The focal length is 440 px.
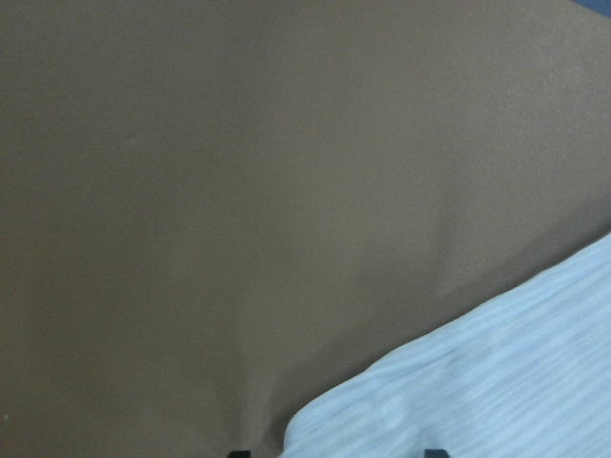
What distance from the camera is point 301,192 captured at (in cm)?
17.2

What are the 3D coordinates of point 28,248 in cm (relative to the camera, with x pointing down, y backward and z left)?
(0.6, -16.6, 10.4)

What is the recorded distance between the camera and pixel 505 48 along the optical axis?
0.180 metres

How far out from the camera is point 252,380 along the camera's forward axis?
0.165m

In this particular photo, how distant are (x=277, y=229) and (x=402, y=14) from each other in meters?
0.101

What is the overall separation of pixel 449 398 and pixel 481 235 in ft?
0.206

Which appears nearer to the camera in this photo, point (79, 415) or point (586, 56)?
point (79, 415)

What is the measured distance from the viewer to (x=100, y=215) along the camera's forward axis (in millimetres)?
169

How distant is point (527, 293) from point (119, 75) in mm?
178

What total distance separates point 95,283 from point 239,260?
0.054 metres

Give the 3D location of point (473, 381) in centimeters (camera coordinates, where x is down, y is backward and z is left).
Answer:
(5.5, -16.4, -6.2)

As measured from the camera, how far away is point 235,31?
17.7cm

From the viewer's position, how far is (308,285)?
0.554ft

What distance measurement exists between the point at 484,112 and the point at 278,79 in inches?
3.28

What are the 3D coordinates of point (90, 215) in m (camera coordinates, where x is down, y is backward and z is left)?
(-0.006, -0.169, 0.082)

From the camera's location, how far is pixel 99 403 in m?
0.162

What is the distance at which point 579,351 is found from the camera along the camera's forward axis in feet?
0.552

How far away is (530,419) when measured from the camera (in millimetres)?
164
